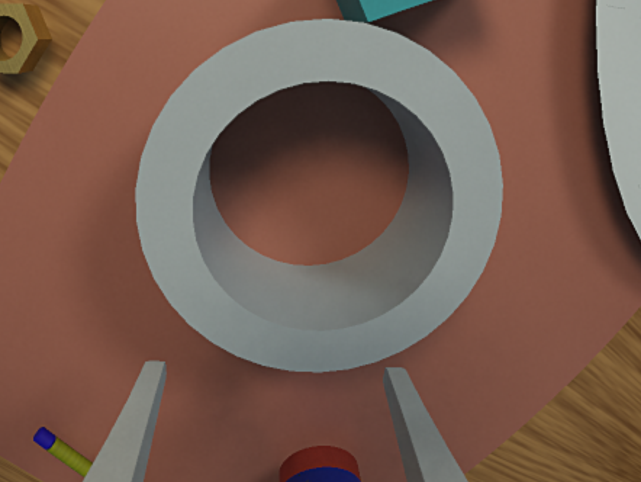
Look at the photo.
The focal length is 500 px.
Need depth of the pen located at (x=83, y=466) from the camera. 22.3 cm
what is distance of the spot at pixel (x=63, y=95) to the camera 16.2 cm
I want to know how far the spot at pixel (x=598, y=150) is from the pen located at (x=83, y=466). 29.4 cm
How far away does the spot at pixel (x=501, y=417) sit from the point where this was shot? 24.7 cm
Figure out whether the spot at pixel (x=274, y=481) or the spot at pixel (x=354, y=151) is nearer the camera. The spot at pixel (x=354, y=151)
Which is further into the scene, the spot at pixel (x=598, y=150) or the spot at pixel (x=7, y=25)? The spot at pixel (x=598, y=150)
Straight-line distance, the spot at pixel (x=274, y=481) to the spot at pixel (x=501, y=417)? 12.7 cm
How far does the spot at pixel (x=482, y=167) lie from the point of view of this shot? 14.1 cm
